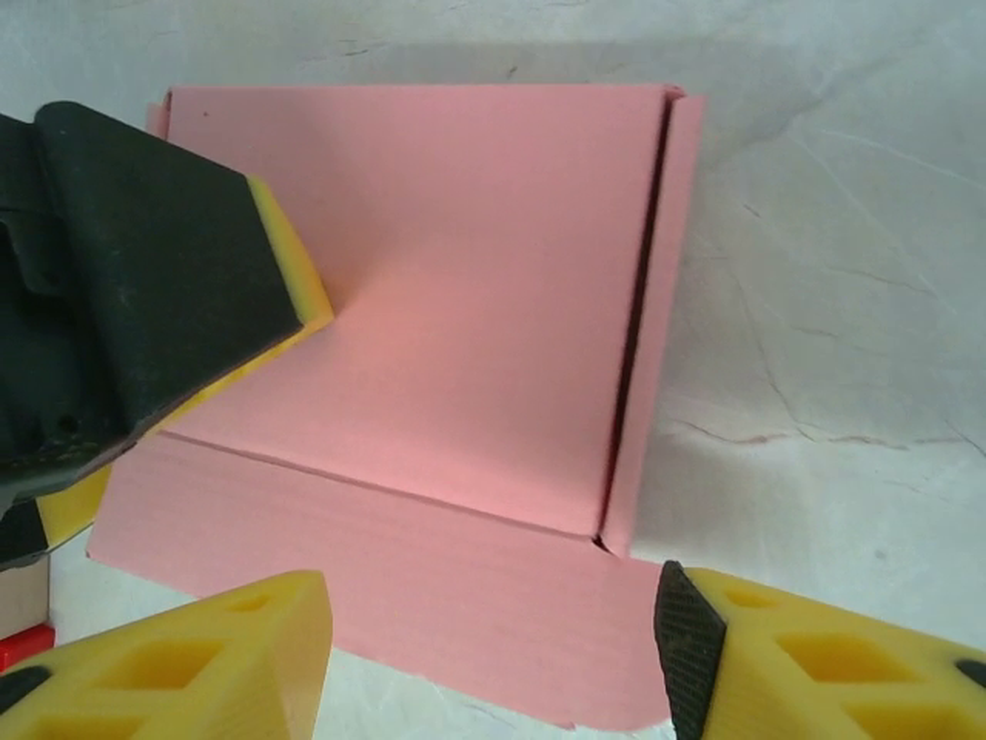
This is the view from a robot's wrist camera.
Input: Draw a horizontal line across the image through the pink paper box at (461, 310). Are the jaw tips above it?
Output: no
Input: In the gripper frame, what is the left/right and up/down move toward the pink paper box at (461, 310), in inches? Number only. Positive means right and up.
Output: (-0.3, 0.8)
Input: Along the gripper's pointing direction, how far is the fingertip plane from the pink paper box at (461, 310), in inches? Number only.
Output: 2.7
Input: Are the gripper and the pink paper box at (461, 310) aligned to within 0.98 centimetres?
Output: no
